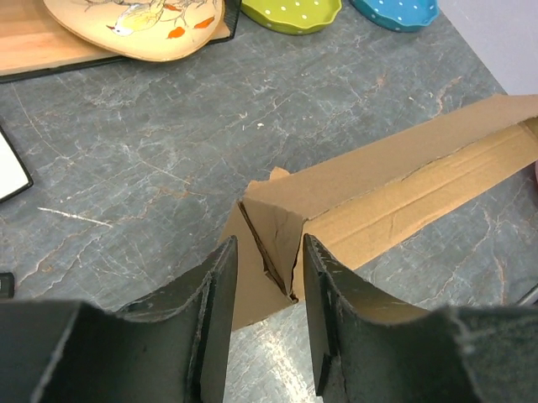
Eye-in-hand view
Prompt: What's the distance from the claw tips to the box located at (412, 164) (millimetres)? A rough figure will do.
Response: 96

